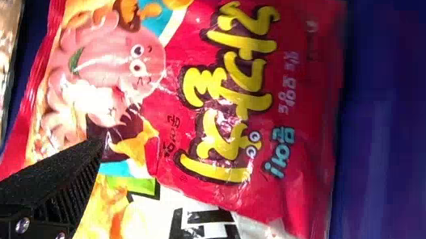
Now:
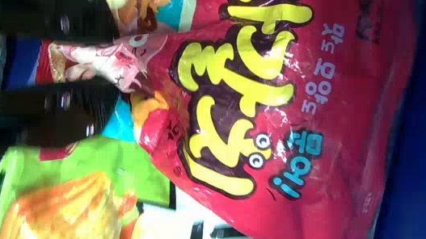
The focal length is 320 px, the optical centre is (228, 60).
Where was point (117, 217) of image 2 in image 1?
[110, 205]
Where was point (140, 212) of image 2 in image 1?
[129, 201]
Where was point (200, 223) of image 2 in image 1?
[176, 208]
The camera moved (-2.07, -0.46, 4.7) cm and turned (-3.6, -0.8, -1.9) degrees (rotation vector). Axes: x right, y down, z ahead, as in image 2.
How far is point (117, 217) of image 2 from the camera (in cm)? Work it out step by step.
Match in image 1: (110, 205)
Lens distortion: small
With the camera's turn undone = (110, 205) rotated by (3.6, 0.8, 1.9) degrees = (114, 177)
Disparity in y = 177 - 217 = -40 px
Pixels from centre = 177 - 60 = 117 px
Depth = (focal length * move down - pixels from centre * move ahead) / disparity = (320 * (-0.46) - 117 * 4.7) / (-40) = (-147.2 - 549.9) / (-40) = -697.1 / (-40) = 17.4 cm
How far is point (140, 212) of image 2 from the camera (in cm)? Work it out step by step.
Match in image 1: (129, 201)
Lens distortion: small
With the camera's turn undone = (129, 201) rotated by (3.6, 0.8, 1.9) degrees = (132, 174)
Disparity in y = 174 - 212 = -38 px
Pixels from centre = 174 - 60 = 114 px
Depth = (focal length * move down - pixels from centre * move ahead) / disparity = (320 * (-0.46) - 114 * 4.7) / (-38) = (-147.2 - 535.8) / (-38) = -683 / (-38) = 18.0 cm
